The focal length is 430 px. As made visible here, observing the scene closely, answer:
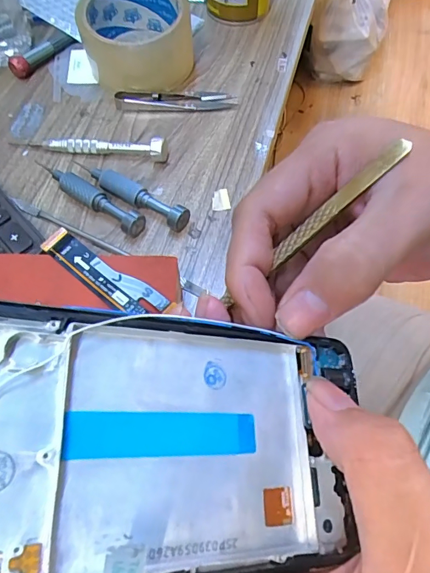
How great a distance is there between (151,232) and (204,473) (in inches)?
8.27

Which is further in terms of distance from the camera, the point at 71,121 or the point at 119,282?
the point at 71,121

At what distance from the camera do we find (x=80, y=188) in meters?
0.317

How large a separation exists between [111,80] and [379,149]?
29.4 cm

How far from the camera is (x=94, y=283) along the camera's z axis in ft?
0.819

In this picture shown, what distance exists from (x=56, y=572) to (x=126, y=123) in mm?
340

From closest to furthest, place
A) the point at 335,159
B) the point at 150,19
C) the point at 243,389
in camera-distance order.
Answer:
the point at 243,389 → the point at 335,159 → the point at 150,19

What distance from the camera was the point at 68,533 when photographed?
0.112 m

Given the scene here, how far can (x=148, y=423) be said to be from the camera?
5.11 inches

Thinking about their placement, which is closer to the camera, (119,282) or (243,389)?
(243,389)

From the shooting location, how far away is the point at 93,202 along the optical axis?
1.027 ft

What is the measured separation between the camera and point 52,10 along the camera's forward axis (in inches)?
16.21

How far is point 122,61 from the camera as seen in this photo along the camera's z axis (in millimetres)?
368

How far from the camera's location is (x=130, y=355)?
5.30 inches

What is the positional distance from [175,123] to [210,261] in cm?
14.4

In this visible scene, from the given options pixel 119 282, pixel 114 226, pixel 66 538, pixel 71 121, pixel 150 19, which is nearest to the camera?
pixel 66 538

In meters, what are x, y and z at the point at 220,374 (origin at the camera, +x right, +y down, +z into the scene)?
(0.002, 0.030, 0.146)

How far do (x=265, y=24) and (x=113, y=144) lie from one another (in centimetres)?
21.7

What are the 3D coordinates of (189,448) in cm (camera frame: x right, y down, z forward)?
(-0.8, 4.9, 13.3)

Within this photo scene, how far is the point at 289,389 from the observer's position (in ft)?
0.507

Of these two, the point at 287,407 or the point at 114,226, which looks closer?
the point at 287,407

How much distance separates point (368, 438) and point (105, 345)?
8.1 cm

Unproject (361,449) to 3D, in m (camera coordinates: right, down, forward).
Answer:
(0.040, 0.045, 0.120)
